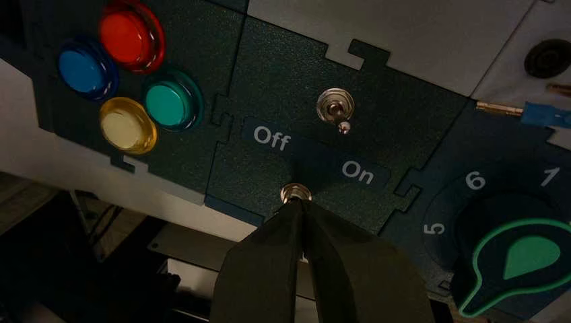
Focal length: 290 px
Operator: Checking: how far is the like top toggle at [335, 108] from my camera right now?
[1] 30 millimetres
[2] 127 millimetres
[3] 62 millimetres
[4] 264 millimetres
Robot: 2
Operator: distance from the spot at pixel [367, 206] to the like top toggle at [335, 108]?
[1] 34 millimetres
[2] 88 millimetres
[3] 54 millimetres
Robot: 3
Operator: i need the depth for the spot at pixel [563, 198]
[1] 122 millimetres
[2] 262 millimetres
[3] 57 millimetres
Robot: 1
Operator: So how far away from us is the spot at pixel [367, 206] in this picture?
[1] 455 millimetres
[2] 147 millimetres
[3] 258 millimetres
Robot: 2
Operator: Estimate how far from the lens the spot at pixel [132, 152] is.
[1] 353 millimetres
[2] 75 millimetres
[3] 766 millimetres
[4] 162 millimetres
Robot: 4
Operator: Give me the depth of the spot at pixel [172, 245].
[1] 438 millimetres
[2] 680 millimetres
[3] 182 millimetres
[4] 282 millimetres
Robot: 1
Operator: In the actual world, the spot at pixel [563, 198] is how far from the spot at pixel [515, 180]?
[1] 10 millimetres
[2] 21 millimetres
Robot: 2
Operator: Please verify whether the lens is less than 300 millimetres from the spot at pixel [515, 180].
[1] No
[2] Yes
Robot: 2
